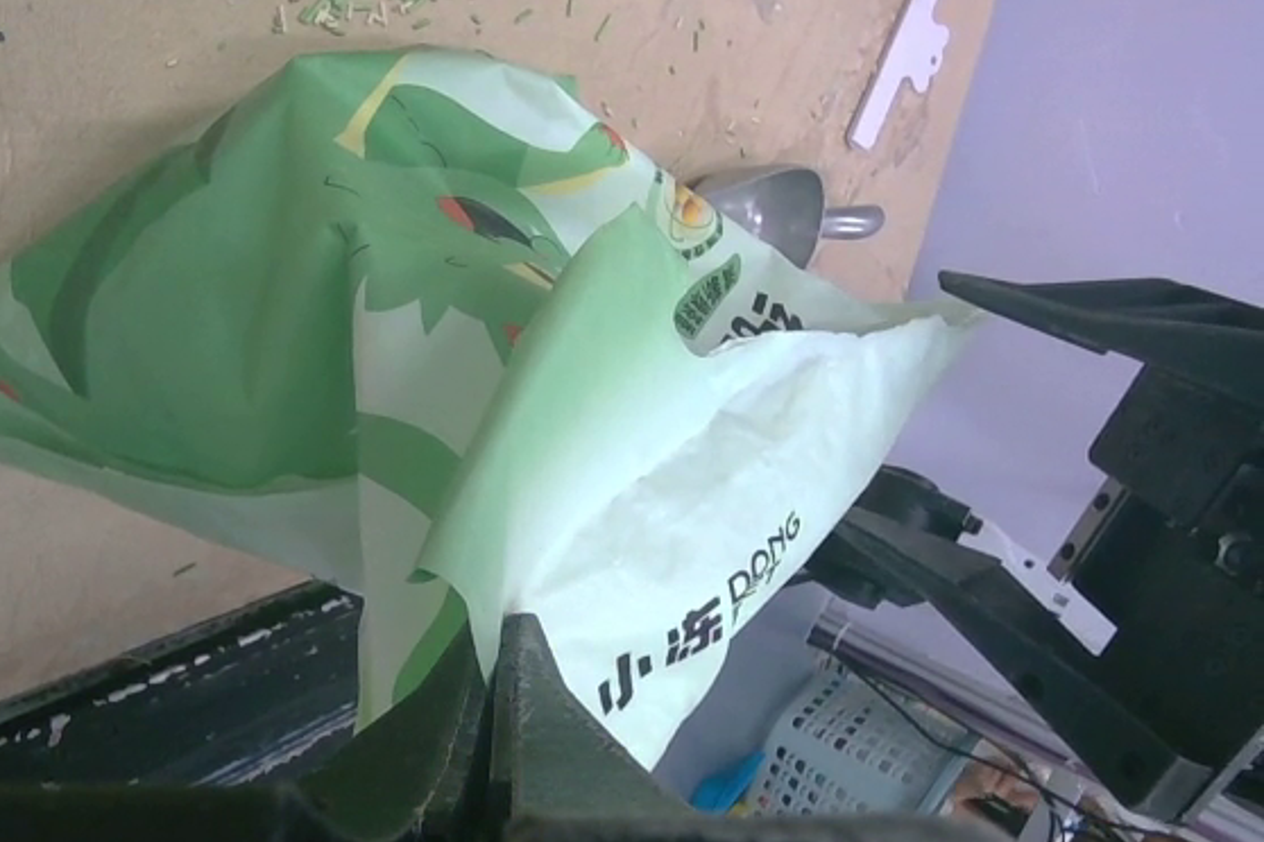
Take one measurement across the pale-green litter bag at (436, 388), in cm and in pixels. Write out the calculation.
True span ≈ 18.7 cm
Edge pixels: (91, 203), (785, 576)
Span in the image = √((785 − 91)² + (576 − 203)²) = 788 px
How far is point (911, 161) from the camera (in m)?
0.67
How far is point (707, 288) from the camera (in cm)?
24.6
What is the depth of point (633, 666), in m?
0.17
